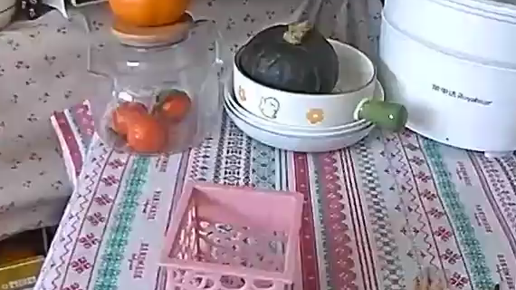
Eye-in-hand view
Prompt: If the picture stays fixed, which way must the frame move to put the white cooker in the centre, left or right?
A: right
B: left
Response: A

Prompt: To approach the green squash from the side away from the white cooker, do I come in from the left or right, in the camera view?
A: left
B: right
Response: A

